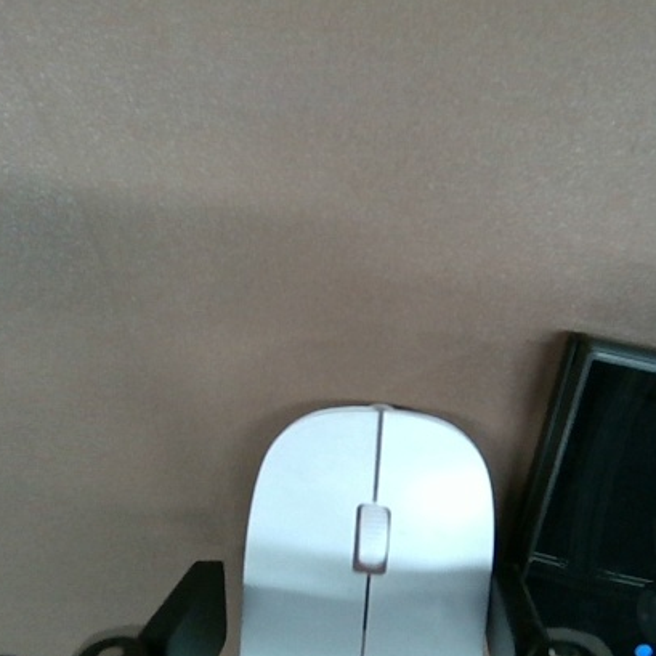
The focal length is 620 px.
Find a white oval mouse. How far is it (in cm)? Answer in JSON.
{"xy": [372, 517], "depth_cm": 13.2}
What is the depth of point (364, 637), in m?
0.135
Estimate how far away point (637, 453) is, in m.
0.146
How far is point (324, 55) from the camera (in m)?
0.131
